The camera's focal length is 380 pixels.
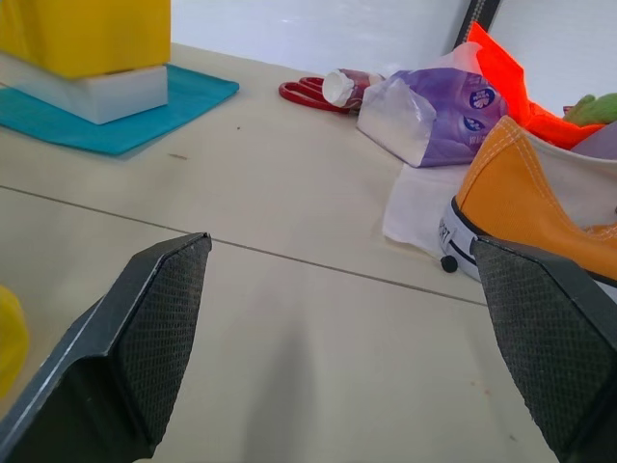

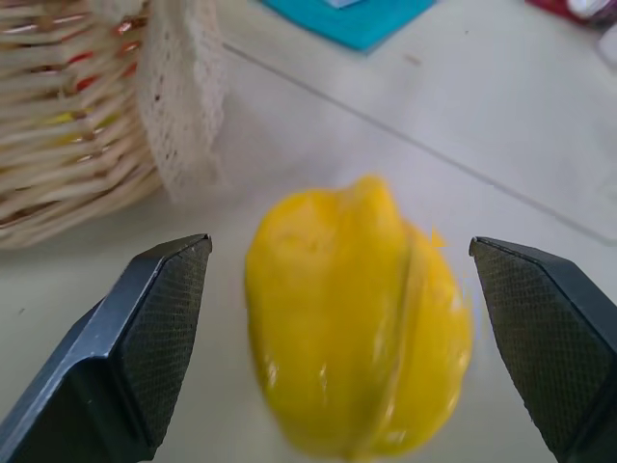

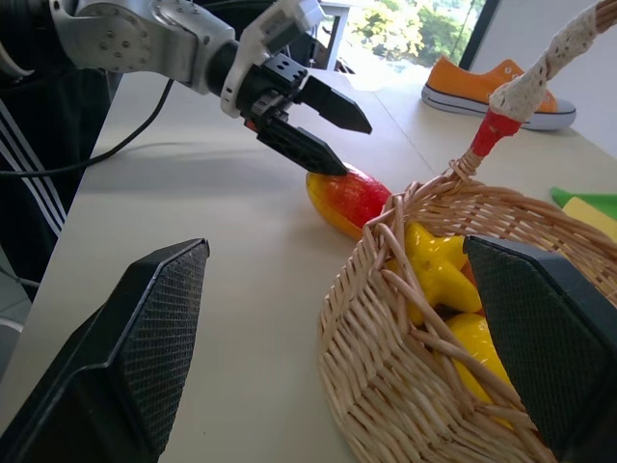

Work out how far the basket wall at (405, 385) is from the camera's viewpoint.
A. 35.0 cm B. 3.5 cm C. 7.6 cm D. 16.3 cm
D. 16.3 cm
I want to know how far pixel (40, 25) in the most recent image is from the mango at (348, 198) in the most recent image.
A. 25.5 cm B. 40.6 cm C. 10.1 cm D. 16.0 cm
A. 25.5 cm
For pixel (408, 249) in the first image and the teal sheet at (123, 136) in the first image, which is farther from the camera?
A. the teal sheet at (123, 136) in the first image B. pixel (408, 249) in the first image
A. the teal sheet at (123, 136) in the first image
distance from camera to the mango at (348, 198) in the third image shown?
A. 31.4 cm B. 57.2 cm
A. 31.4 cm
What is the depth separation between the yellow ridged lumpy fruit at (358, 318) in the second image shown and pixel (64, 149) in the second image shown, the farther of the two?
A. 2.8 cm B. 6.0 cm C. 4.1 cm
C. 4.1 cm
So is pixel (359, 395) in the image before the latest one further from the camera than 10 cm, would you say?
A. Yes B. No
B. No
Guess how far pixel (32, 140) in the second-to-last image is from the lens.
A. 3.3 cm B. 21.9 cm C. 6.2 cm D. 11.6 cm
D. 11.6 cm
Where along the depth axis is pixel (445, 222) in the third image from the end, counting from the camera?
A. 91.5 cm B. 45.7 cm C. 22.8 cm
C. 22.8 cm
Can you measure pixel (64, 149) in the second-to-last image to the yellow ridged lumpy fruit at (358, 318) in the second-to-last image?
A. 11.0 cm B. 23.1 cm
A. 11.0 cm
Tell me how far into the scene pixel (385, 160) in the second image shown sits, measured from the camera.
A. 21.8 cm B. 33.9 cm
A. 21.8 cm
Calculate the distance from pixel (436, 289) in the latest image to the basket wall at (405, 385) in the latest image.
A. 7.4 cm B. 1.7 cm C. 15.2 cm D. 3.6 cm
A. 7.4 cm
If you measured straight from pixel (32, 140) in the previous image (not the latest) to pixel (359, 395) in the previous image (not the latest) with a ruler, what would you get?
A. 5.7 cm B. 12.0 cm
B. 12.0 cm
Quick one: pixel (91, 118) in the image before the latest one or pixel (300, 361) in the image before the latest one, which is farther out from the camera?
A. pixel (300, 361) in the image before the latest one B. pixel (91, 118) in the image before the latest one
B. pixel (91, 118) in the image before the latest one
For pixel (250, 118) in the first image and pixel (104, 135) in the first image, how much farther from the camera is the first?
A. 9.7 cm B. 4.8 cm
A. 9.7 cm
